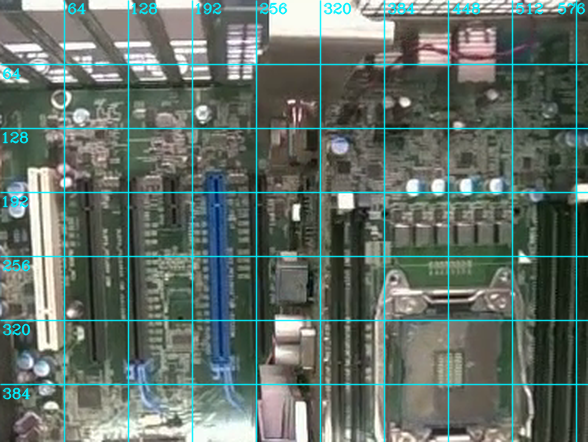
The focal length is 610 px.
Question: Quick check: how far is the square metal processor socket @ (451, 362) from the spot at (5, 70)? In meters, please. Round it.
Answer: about 0.25 metres

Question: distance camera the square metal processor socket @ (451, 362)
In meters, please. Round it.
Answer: about 0.31 metres

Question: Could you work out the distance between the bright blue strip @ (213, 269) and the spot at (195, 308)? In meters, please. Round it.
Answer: about 0.02 metres

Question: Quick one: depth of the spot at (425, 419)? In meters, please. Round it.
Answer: about 0.31 metres

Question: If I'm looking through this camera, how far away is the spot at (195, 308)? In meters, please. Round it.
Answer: about 0.30 metres

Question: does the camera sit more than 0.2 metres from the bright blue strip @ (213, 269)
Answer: yes

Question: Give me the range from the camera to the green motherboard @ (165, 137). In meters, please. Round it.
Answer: about 0.30 metres

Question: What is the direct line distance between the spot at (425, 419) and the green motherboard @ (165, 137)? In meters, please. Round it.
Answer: about 0.19 metres

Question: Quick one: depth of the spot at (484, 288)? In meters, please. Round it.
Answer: about 0.31 metres

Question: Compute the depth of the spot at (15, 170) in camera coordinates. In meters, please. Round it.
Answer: about 0.29 metres

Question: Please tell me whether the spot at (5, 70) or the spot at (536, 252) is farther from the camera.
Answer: the spot at (536, 252)

